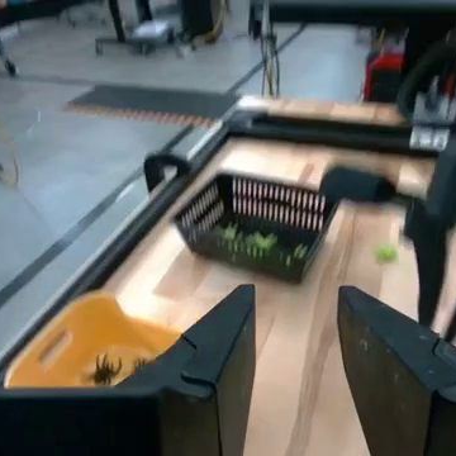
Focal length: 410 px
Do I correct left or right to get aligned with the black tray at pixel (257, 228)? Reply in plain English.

Looks like left.

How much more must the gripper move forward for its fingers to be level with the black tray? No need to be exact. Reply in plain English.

About 14 inches along the axis.

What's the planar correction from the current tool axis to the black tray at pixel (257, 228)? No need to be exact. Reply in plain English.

It's 1 inch to the left and 4 inches down.

